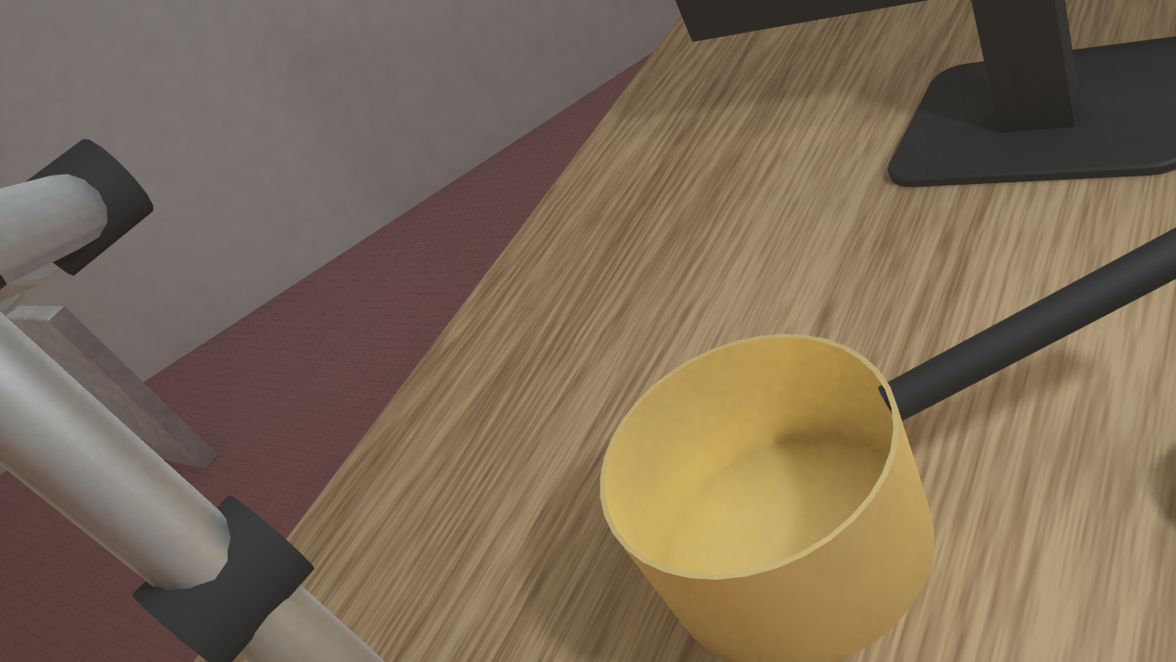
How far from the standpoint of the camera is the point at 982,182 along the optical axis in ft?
2.38

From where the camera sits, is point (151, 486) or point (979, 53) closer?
point (151, 486)

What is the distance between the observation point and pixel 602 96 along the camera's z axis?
3416mm

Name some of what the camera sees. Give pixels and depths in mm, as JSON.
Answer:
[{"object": "pot", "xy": [802, 466], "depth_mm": 597}]

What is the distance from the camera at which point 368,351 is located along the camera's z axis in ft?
9.21

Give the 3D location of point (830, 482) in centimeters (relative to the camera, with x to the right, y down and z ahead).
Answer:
(15.1, 9.4, 57.9)

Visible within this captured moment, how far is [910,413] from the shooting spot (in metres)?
0.49

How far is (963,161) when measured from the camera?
0.74m

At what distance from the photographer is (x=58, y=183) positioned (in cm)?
51.2

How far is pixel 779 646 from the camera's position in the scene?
1.600 ft

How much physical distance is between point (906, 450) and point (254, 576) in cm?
32.9

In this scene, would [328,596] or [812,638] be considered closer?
[812,638]

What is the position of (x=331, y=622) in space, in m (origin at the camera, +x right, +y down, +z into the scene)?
(-0.135, 0.153, 0.487)

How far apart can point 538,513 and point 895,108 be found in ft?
1.64

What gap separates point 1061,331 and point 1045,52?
31.7cm

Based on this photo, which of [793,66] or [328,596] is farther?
[793,66]

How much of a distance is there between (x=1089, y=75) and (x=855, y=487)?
42.9 centimetres

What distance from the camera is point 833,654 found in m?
0.49
